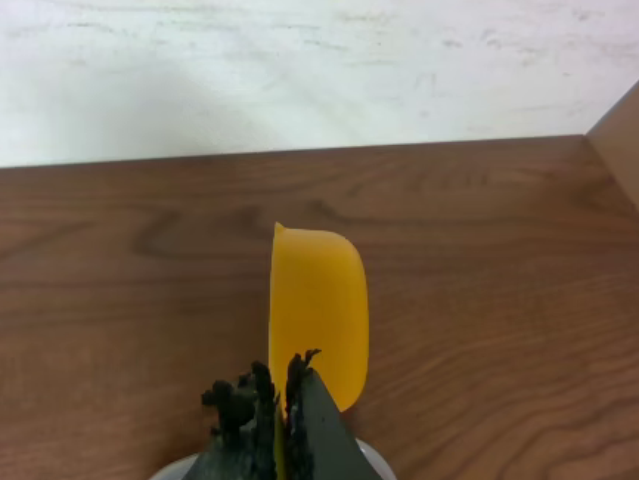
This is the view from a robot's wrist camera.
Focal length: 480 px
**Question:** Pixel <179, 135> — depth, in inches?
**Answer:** 17.1in.

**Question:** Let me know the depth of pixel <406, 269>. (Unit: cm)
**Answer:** 46.2cm.

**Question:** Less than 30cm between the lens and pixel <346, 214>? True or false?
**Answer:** False.

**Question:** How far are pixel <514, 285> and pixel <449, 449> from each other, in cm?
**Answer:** 18.1cm.

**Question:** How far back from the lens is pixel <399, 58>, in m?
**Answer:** 0.440m.

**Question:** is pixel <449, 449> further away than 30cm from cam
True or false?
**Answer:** True.

